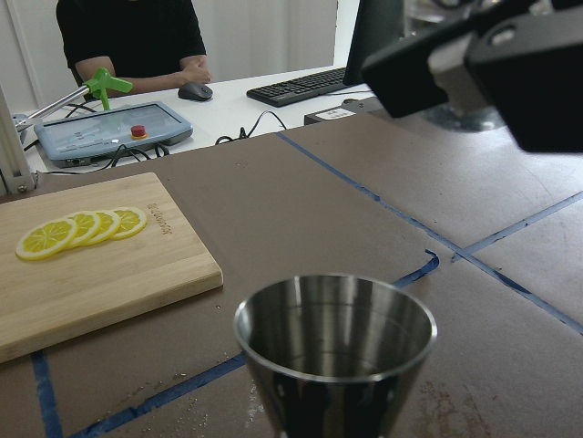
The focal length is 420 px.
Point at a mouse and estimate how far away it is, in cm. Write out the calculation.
Location: (193, 90)
Opposite edges: (178, 91), (211, 91)
Apparent size = 211 − 178 = 33 px
Physical size ≈ 9.7 cm
Distance from the camera = focal length × physical size / apparent size = 420 × 9.7 / 33 = 123.5 cm
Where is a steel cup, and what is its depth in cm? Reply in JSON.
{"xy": [337, 346], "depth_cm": 14.7}
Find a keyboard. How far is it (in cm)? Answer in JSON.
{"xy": [312, 86], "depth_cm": 127.8}
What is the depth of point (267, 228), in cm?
48.5
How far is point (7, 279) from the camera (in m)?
0.38
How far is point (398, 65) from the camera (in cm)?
12.3
